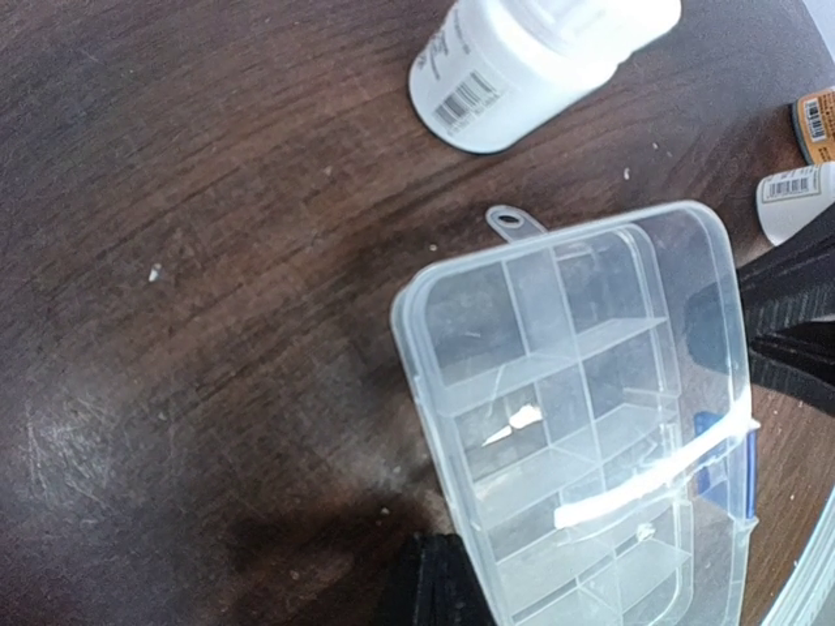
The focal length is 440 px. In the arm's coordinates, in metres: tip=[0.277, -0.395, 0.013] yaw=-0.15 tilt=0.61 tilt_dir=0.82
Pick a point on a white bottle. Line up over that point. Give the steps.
White bottle: pixel (505, 64)
Spot straight below the gripper: (429, 548)
Error right in the image: about -0.001 m
Error up in the image: about 0.097 m
Image right, in the arm's axes = (cos(yaw), sin(yaw)) = (cos(-0.15), sin(-0.15)) = (0.989, -0.149)
Image up, in the arm's axes = (-sin(yaw), cos(yaw)) = (0.149, 0.989)
Move = error right * image right + error up * image up = -0.001 * (0.989, -0.149) + 0.097 * (0.149, 0.989) = (0.013, 0.096) m
New position = tip + move = (0.277, -0.395) + (0.013, 0.096) = (0.290, -0.299) m
Length of the move = sqrt(0.013^2 + 0.096^2) = 0.097 m
Lined up before the move (within 0.02 m)? 0.097 >= 0.02, so no
